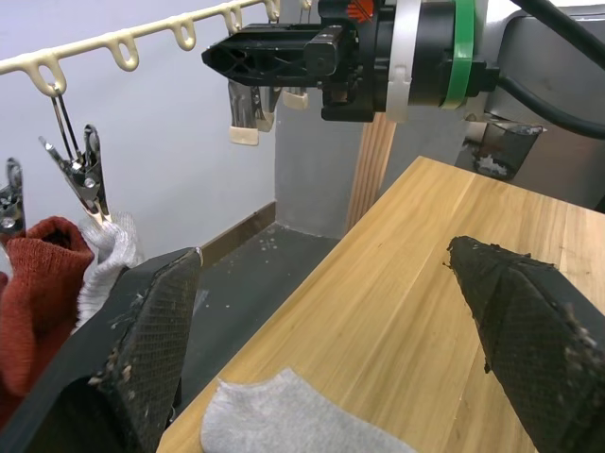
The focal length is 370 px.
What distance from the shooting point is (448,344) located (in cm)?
35.2

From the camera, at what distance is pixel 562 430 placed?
64 mm

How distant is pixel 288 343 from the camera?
0.349m

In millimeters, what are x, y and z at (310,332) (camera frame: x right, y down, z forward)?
(9, 101, 359)

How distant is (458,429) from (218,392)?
19.5 centimetres

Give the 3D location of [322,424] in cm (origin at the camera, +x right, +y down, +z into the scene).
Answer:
(1.7, 15.5, 29.1)

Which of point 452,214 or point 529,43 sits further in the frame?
point 452,214

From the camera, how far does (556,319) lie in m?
0.065

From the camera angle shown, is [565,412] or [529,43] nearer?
[565,412]

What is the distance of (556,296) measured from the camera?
6.8cm

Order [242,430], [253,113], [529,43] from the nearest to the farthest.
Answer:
[529,43] < [253,113] < [242,430]

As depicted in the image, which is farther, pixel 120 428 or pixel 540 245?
pixel 540 245

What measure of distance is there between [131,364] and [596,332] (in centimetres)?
7.7

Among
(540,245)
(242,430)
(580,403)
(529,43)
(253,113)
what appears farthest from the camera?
(540,245)

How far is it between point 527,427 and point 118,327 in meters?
0.081

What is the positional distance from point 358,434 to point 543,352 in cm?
25.8

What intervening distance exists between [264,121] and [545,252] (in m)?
0.427

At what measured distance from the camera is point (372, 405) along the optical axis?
1.002 ft

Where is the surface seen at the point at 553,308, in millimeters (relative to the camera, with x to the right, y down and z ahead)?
(46, 14, 66)

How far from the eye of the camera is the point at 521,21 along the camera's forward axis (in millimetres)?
150

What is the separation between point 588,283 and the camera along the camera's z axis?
42.5cm

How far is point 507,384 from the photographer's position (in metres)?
0.081
